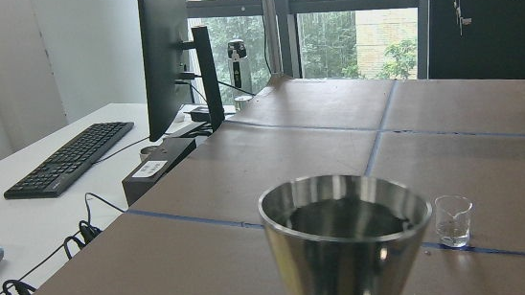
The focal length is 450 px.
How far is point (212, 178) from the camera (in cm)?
87.3
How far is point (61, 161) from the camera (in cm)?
119.9
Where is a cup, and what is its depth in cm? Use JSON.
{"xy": [452, 215], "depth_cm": 64.5}
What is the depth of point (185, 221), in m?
0.739
